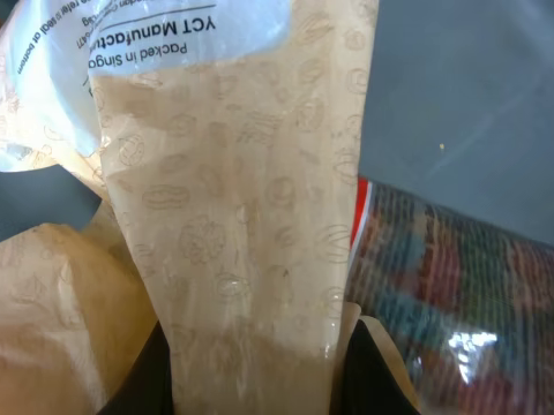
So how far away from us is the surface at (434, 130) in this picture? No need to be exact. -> 138 millimeters
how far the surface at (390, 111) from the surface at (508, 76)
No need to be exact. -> 42 millimeters
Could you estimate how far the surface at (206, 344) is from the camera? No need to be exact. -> 69 millimeters
